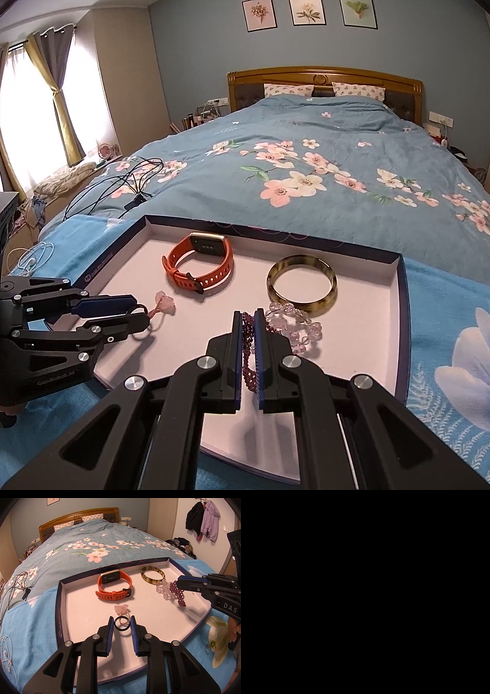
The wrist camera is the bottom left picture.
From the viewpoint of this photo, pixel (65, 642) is 0.06 m away.
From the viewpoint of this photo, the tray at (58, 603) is 0.13 m away.
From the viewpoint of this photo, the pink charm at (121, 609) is 0.15 m away.
